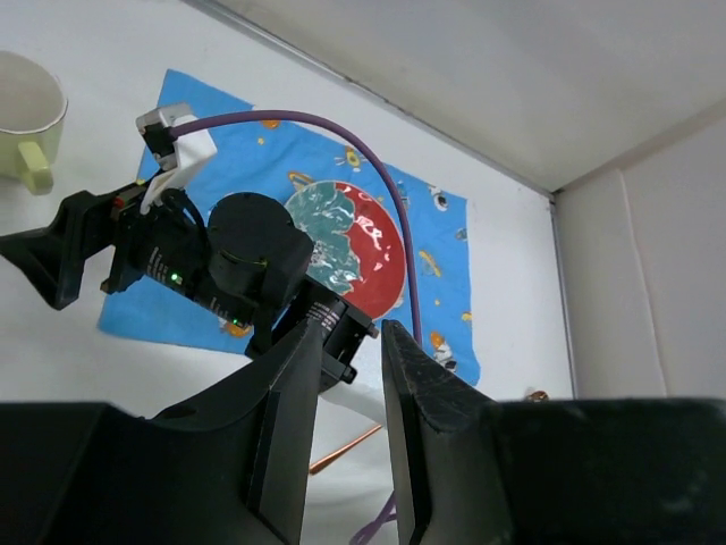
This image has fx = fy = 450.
Question: What's the approach-axis offset to the pale yellow-green mug from the fingertips?
1) 118 cm
2) 46 cm
3) 28 cm
4) 73 cm
Answer: 3) 28 cm

Question: What lateral correction lines the TCP up with the pale yellow-green mug?
1) left: 29 cm
2) right: 29 cm
Answer: 1) left: 29 cm

